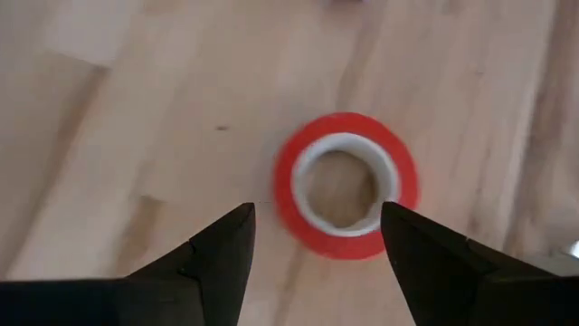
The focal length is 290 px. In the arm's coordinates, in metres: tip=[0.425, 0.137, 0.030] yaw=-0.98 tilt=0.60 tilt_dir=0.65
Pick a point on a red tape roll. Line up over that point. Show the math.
Red tape roll: pixel (360, 247)
Where the gripper would land: (320, 214)
Offset right in the image ≈ 0.017 m
Offset up in the image ≈ -0.014 m
Image right, in the arm's axes = (cos(yaw), sin(yaw)) = (cos(-0.98), sin(-0.98)) = (0.557, -0.830)
Image up, in the arm's axes = (-sin(yaw), cos(yaw)) = (0.830, 0.557)
Move = offset right × image right + offset up × image up = 0.017 × (0.557, -0.830) + (-0.014) × (0.830, 0.557) = (-0.002, -0.022) m
Target = tip + move = (0.425, 0.137) + (-0.002, -0.022) = (0.423, 0.115) m
Length of the move = √((-0.002)² + (-0.022)²) = 0.022 m
Lined up before moving (within 0.02 m)? 0.022 ≥ 0.02, so no
